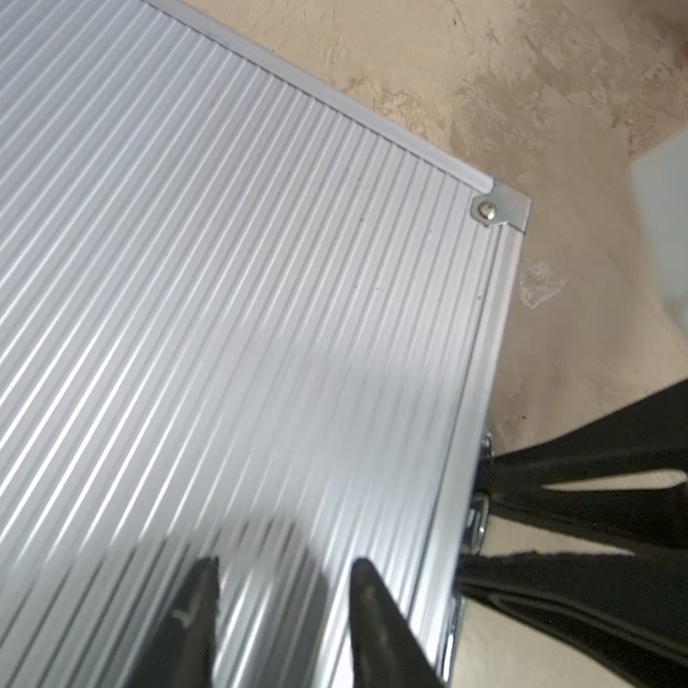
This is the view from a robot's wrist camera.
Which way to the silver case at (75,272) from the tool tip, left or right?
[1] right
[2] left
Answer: 2
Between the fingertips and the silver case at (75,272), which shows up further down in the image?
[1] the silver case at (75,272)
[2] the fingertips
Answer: 2
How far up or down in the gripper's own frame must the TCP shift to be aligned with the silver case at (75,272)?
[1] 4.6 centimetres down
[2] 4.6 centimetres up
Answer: 2
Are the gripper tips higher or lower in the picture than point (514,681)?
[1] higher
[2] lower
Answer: 1
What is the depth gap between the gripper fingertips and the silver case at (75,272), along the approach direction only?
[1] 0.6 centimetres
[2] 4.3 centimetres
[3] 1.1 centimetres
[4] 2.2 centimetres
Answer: 2
